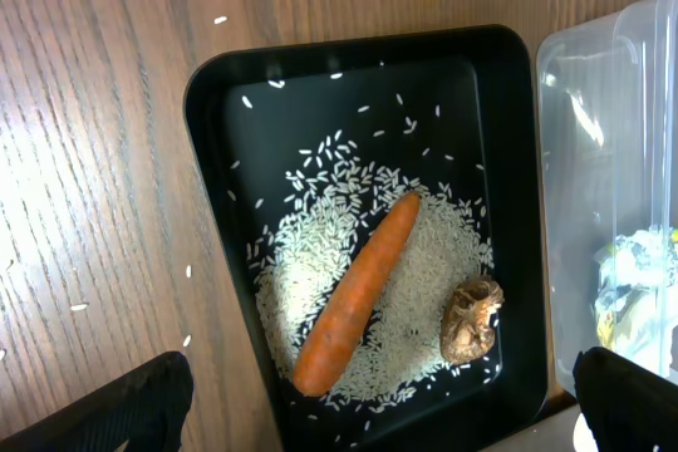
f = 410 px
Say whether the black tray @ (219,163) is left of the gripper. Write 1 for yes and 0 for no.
1
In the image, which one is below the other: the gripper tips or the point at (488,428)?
The point at (488,428)
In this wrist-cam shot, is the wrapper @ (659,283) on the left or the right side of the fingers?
Right
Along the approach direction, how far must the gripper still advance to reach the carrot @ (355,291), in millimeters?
125 millimeters
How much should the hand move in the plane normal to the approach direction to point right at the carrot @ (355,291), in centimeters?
1.6 centimeters to the left, then 6.5 centimeters down
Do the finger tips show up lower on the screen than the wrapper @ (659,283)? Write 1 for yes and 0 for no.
1
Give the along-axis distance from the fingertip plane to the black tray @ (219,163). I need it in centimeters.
13.2 centimeters
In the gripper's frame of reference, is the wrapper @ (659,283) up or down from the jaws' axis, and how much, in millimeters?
107 millimeters down
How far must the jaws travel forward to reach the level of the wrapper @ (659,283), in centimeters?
19.6 centimeters
